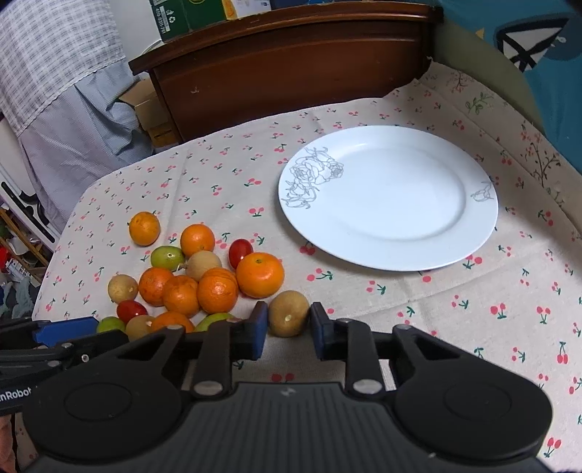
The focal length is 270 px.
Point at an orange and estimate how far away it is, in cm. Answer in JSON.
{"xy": [259, 271], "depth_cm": 18.0}
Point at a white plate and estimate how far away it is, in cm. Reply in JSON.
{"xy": [381, 197], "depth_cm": 23.0}
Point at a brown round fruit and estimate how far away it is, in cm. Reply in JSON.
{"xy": [290, 307], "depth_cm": 14.1}
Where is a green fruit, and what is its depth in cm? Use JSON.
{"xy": [112, 322], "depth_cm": 17.2}
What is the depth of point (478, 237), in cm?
17.0
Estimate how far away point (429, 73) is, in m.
0.31
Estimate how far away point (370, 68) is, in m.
0.34
